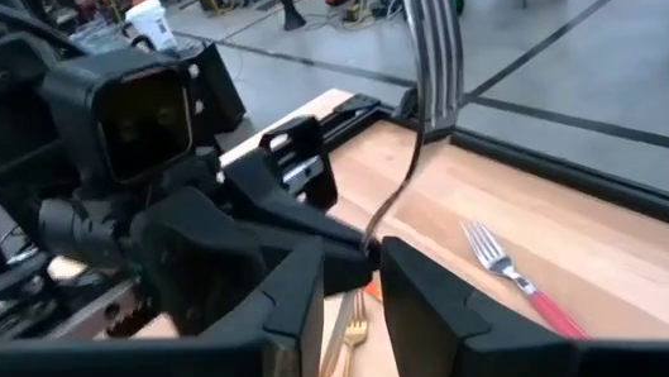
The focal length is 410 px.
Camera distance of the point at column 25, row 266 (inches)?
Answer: about 5.1 inches
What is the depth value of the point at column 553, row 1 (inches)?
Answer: about 121.8 inches
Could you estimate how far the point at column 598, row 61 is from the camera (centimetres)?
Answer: about 227.0 centimetres
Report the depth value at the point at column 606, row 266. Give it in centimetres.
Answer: about 37.5 centimetres
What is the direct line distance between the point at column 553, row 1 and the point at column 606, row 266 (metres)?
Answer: about 3.361 metres
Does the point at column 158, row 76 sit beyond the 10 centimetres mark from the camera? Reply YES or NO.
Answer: YES
